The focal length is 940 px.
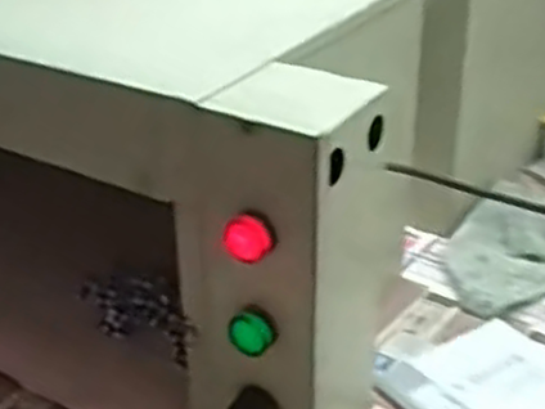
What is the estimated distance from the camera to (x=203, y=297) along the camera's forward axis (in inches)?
23.20

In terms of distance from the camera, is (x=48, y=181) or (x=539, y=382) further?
(x=48, y=181)

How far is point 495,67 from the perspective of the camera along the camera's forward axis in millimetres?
885

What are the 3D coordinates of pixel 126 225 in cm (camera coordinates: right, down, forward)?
(-13.4, 1.9, 85.5)

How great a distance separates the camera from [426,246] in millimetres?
891

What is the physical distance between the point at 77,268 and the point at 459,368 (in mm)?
346

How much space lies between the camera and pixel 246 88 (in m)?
0.539

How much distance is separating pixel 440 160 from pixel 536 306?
0.154 m

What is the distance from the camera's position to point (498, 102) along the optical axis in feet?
2.998

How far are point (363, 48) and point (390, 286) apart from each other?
217mm

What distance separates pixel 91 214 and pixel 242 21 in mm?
218

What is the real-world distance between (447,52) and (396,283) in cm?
20.5

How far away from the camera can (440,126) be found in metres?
0.857

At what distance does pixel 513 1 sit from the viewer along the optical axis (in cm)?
87.1

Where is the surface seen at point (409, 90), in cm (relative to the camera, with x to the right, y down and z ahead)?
(10.8, -9.0, 76.2)

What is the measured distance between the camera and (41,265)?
82.4 centimetres

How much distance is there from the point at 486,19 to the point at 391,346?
30.2 cm

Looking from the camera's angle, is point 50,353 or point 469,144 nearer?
point 50,353

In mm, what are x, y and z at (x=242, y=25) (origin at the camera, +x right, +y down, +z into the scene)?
(-27, -153, 811)

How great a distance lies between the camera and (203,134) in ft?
1.730
